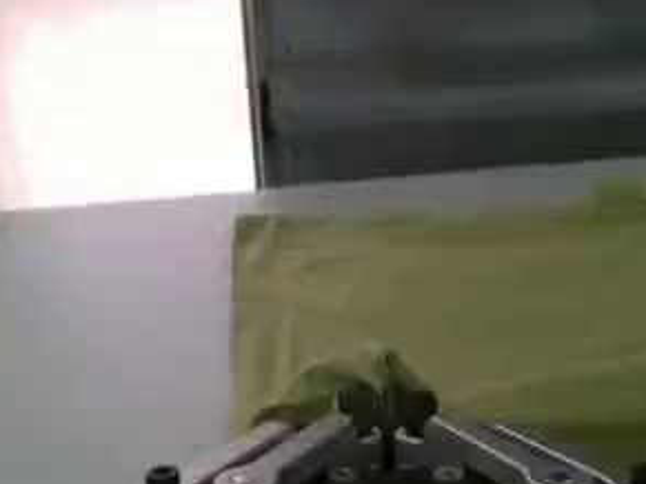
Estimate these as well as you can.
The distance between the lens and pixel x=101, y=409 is 342 mm.
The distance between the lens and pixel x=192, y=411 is 337 mm.
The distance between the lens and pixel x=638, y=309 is 399 mm.
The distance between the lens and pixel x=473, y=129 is 1528 mm.
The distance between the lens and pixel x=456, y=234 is 504 mm.
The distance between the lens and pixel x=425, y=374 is 355 mm.
